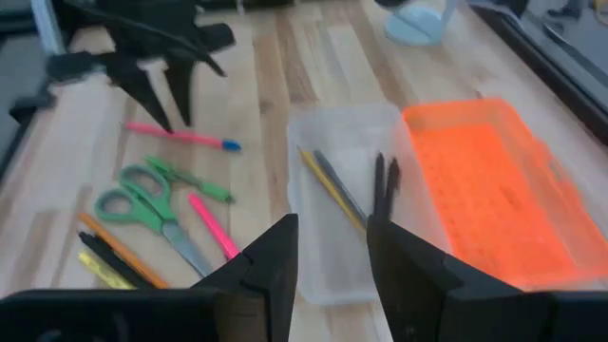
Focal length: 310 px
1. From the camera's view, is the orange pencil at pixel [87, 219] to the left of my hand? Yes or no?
Yes
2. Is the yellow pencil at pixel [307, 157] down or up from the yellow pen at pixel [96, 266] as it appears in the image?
Up
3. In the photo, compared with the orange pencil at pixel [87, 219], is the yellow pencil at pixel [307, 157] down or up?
Up
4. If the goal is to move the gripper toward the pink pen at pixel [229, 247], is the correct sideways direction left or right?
Left
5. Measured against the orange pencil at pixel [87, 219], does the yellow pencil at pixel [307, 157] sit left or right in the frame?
Right
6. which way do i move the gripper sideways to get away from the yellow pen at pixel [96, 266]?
Right
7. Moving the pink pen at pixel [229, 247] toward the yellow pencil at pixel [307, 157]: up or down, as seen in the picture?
Up
